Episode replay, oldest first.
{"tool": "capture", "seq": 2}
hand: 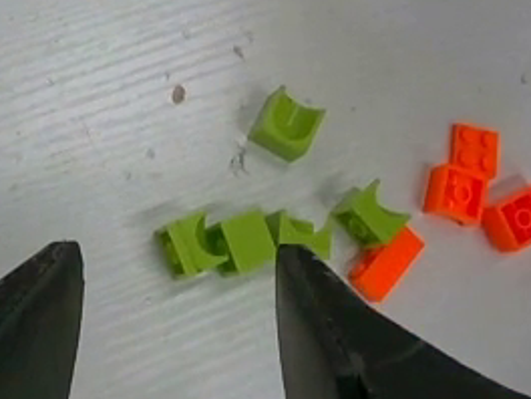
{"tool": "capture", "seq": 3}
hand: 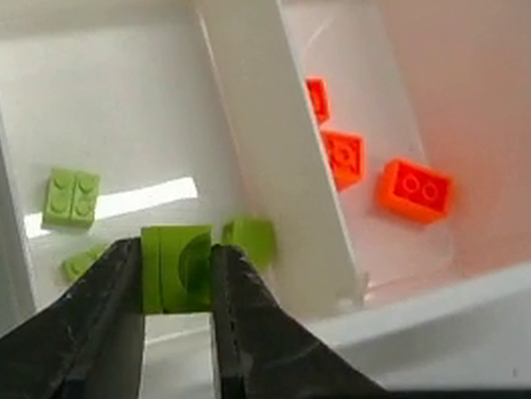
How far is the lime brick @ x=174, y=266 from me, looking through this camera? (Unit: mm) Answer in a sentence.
It's 146mm away.
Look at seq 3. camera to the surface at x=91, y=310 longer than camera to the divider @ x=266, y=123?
Nope
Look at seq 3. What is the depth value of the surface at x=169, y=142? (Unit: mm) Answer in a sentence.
It's 278mm away.
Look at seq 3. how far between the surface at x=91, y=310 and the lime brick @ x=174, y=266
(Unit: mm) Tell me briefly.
Best guess: 42mm.
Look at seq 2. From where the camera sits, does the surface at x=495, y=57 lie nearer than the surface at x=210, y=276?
Nope
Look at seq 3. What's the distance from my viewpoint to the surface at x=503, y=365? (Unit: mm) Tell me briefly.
About 305mm.
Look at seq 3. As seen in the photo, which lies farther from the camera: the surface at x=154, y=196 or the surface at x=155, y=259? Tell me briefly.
The surface at x=154, y=196.
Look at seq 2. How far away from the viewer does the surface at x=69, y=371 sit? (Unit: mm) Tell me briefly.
Somewhere near 135mm.
